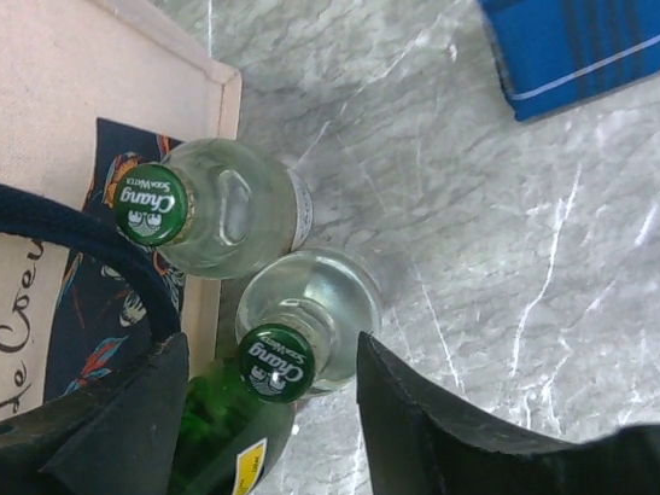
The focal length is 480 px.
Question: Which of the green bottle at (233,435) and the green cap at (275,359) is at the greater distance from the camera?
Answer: the green bottle

